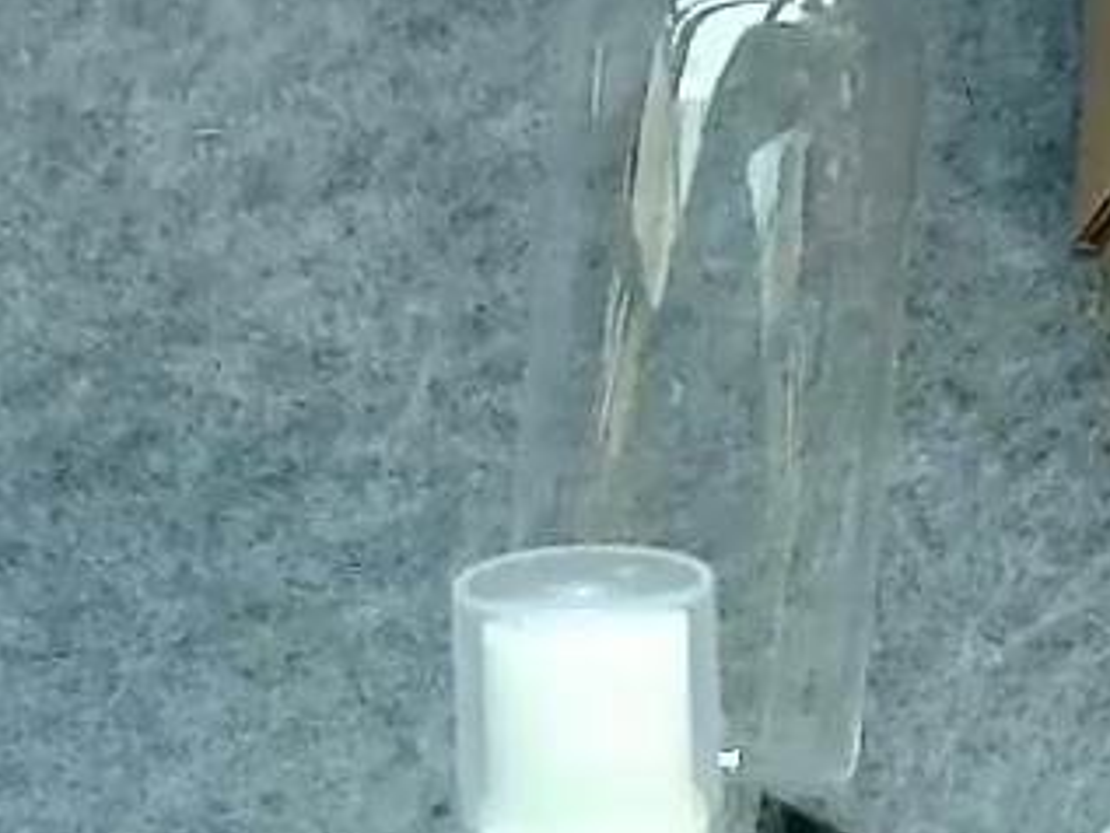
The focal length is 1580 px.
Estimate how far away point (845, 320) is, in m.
0.199
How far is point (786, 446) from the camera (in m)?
0.200
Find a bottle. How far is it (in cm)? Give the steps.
Location: (740, 110)
Edge pixels: (537, 270), (899, 303)
Size in the image = sqrt((899 - 537)^2 + (303 - 270)^2) = 364 px
Actual size ≈ 4.6 cm
Distance = focal length * actual size / size in the image = 1580 * 4.6 / 364 = 20.0 cm
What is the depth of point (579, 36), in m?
0.202
